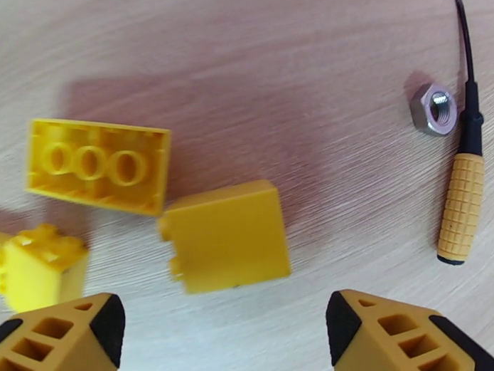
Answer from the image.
- Turn the picture upside down. Is the steel nut at (434, 108) now to the left or right of the upturned brick at (96, 166)?
- Left
- Suppose the picture is mirrored top-to-bottom. Is the plain-faced block at (229, 240) then to the left or right of the steel nut at (434, 108)?
- Left
- Which direction, right or left, should a viewer glance to move from the plain-faced block at (229, 240) over to the upturned brick at (96, 166) in this picture?
- Left
